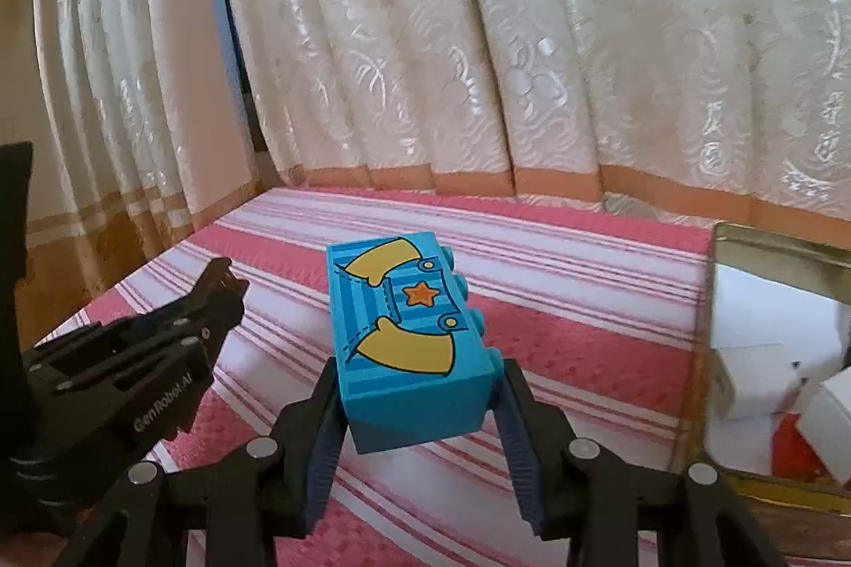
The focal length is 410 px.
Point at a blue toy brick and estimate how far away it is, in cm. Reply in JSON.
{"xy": [416, 370], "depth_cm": 9.9}
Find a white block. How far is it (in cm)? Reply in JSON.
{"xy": [756, 380], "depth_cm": 14.4}
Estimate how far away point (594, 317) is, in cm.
25.2
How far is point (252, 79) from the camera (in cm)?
52.8
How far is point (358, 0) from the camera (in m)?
0.39
